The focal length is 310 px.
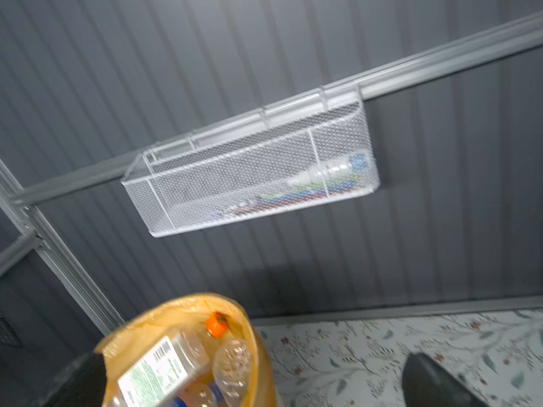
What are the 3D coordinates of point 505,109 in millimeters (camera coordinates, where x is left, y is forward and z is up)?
(-335, 454, 127)

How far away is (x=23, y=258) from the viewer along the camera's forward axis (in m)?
0.72

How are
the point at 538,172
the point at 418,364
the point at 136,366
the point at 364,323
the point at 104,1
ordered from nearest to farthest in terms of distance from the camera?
the point at 418,364, the point at 136,366, the point at 104,1, the point at 538,172, the point at 364,323

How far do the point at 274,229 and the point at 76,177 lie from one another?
0.44 m

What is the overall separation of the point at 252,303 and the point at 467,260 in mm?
476

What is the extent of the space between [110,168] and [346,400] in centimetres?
60.9

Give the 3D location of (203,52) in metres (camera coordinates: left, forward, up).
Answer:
(0.109, 0.475, 0.226)

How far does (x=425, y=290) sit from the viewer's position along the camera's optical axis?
25.87 inches

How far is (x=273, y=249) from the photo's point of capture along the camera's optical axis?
2.216ft

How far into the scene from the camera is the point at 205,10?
0.44 m

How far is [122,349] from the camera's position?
433mm

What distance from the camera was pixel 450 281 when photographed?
2.082ft

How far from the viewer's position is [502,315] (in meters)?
0.59

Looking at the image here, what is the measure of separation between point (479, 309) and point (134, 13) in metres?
0.78

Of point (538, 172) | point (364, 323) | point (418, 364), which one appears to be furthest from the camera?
point (364, 323)

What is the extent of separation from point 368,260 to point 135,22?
589 millimetres

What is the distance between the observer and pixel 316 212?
60.5 cm

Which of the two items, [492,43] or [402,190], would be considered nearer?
[492,43]

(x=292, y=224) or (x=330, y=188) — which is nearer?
(x=330, y=188)

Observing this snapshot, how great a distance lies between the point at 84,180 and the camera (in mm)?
638

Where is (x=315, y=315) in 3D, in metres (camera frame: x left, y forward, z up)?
(-0.100, 0.737, -0.247)

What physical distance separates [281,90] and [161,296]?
0.63 metres

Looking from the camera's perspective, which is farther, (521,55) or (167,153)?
(167,153)
